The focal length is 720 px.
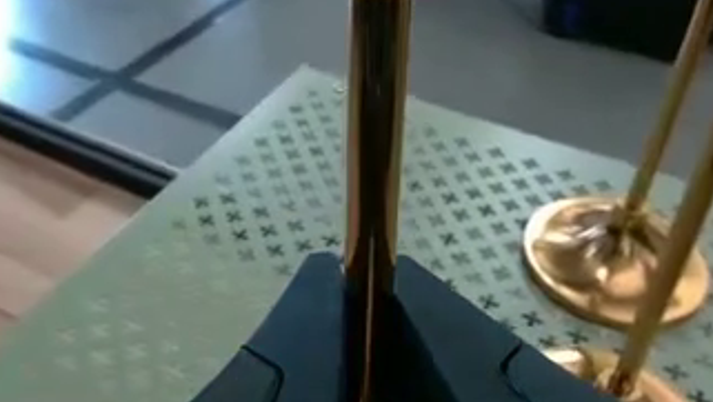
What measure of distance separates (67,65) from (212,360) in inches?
88.16

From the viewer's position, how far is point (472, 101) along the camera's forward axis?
88.99 inches

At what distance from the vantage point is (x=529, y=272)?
0.283 m

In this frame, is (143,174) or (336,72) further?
(336,72)

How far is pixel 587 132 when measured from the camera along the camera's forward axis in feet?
7.141

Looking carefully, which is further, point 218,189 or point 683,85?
point 218,189

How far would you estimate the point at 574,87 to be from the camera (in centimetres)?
235.9

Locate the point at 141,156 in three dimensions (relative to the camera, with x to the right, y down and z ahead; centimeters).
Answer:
(-16.4, -3.4, 53.7)

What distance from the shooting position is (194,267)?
10.63 inches

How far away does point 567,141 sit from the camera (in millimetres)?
2130

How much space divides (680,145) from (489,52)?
690 mm

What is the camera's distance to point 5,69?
2193 mm

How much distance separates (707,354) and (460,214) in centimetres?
10.2

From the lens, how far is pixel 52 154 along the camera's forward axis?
548mm

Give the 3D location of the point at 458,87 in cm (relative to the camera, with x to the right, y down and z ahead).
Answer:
(31.9, -36.1, 231.2)

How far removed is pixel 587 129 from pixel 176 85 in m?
1.246

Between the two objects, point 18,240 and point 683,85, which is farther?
point 18,240
